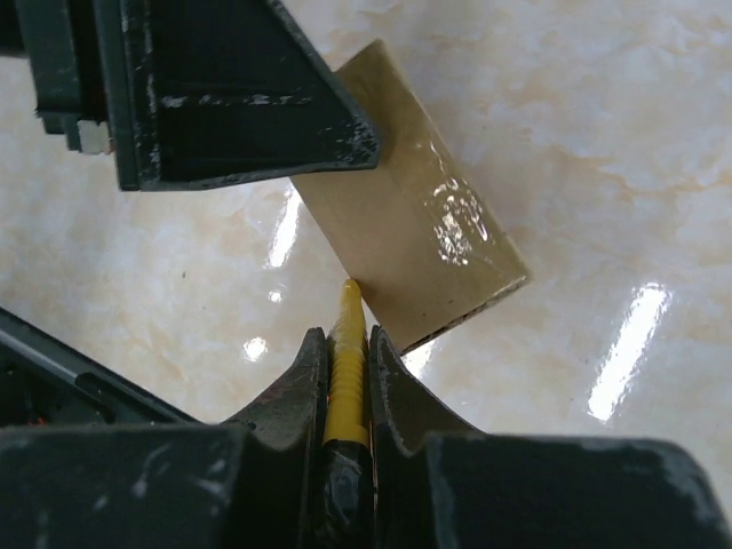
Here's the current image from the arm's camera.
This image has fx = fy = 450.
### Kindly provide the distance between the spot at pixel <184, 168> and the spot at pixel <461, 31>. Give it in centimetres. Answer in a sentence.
The distance separating the spot at pixel <184, 168> and the spot at pixel <461, 31> is roughly 20.5 cm.

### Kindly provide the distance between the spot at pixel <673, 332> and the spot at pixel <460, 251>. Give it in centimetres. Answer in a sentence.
The distance separating the spot at pixel <673, 332> and the spot at pixel <460, 251> is roughly 15.4 cm.

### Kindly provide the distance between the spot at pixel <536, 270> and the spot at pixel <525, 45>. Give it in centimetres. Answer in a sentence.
The distance separating the spot at pixel <536, 270> and the spot at pixel <525, 45> is roughly 12.7 cm.

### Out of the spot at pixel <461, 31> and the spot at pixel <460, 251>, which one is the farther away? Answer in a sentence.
Depth comparison of the spot at pixel <461, 31> and the spot at pixel <460, 251>: the farther is the spot at pixel <461, 31>.

